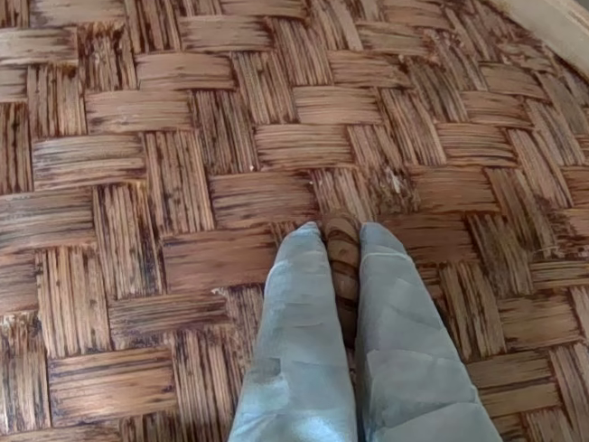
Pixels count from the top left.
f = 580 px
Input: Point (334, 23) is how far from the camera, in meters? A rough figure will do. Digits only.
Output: 0.20
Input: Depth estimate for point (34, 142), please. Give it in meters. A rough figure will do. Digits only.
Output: 0.16
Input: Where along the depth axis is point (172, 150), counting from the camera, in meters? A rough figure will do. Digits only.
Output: 0.16
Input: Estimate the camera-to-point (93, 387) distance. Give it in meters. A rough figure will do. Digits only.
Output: 0.13
